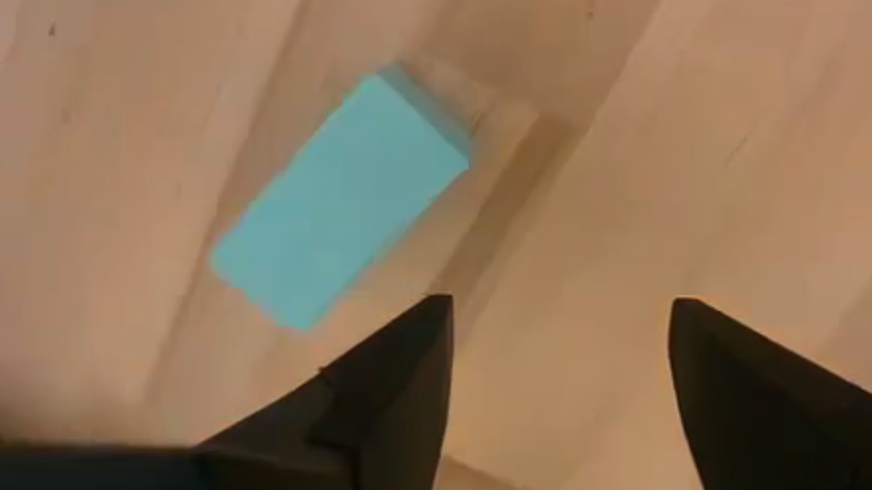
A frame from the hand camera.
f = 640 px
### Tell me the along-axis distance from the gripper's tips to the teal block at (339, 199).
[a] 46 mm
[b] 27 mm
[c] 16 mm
a

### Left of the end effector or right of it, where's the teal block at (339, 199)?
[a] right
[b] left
b

